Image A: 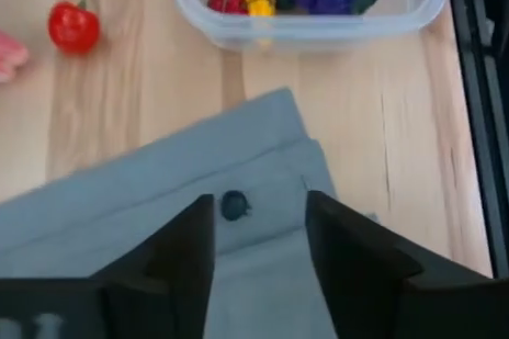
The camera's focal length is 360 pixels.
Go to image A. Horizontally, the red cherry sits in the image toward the left.
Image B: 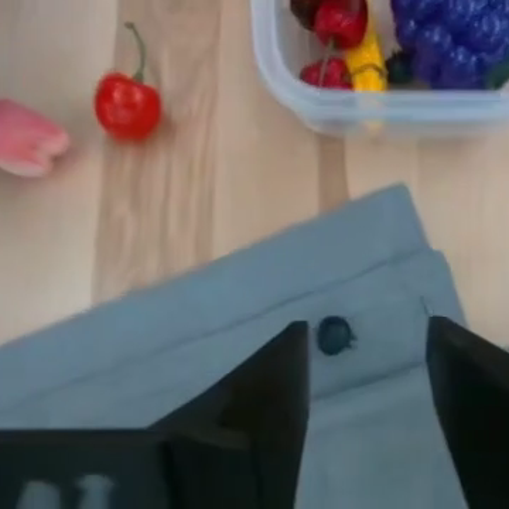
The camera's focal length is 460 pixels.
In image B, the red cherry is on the left.
